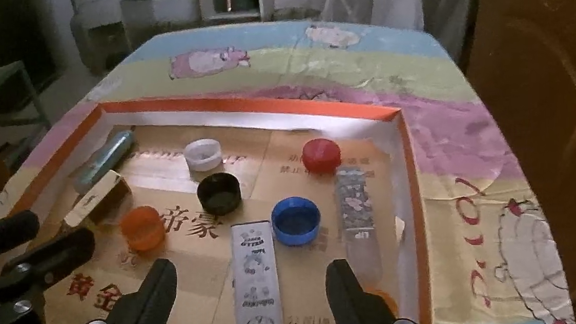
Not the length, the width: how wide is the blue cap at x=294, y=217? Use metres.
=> From the image, the width of the blue cap at x=294, y=217 is estimated at 0.030 m.
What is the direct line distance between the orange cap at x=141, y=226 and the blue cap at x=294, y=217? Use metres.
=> The vector from the orange cap at x=141, y=226 to the blue cap at x=294, y=217 has a length of 0.102 m.
